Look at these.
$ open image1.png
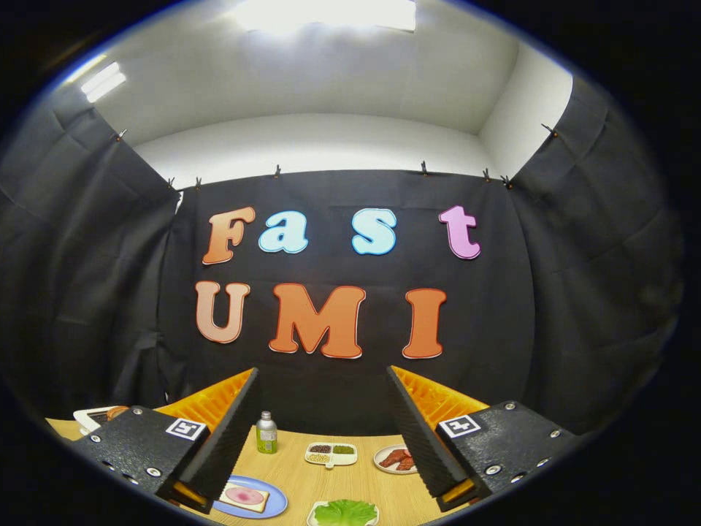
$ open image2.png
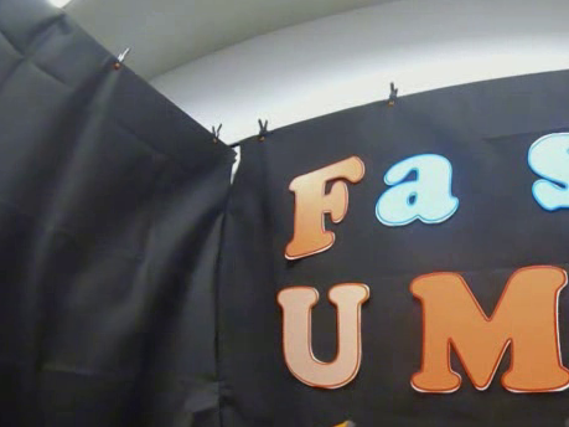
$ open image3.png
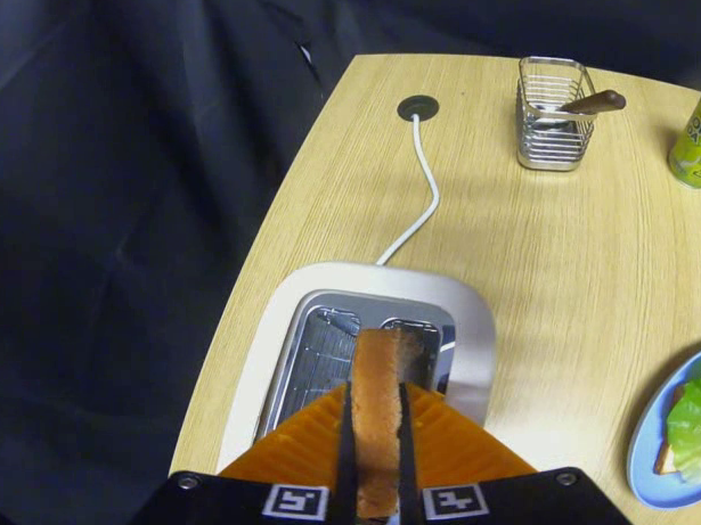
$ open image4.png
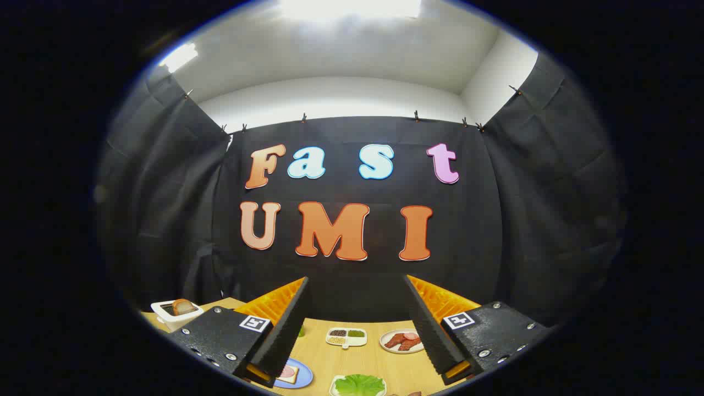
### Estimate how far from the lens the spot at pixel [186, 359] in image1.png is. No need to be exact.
Looking through the camera, the spot at pixel [186, 359] in image1.png is about 922 millimetres away.

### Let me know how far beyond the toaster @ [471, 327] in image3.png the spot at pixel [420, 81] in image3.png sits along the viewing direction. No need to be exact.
Behind the toaster @ [471, 327] in image3.png, at a greater camera distance, sits the spot at pixel [420, 81] in image3.png, by 333 millimetres.

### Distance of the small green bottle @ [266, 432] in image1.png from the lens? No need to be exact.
The image puts the small green bottle @ [266, 432] in image1.png at a depth of 491 millimetres.

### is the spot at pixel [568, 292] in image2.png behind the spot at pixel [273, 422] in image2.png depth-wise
No

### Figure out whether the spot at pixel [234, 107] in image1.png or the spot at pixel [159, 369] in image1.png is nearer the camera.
Of the spot at pixel [159, 369] in image1.png and the spot at pixel [234, 107] in image1.png, nearest the camera position is the spot at pixel [159, 369] in image1.png.

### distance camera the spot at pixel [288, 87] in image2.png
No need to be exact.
The spot at pixel [288, 87] in image2.png has a depth from the camera of 2092 millimetres.

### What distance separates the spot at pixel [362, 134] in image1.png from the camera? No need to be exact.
The spot at pixel [362, 134] in image1.png lies at roughly 1832 millimetres from the camera.

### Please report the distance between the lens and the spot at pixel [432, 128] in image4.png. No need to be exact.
The camera is separated from the spot at pixel [432, 128] in image4.png by 1006 millimetres.

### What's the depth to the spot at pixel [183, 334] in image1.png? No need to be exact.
In camera coordinates, the spot at pixel [183, 334] in image1.png has a depth of 945 millimetres.

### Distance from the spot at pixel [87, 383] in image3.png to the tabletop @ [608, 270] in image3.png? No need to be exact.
The Euclidean distance from the tabletop @ [608, 270] in image3.png to the spot at pixel [87, 383] in image3.png measures 859 millimetres.

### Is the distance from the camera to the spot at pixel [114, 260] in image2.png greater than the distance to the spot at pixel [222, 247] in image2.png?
No

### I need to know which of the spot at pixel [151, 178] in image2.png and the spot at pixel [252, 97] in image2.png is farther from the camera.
Looking at the spot at pixel [151, 178] in image2.png and the spot at pixel [252, 97] in image2.png, the one further back is the spot at pixel [252, 97] in image2.png.

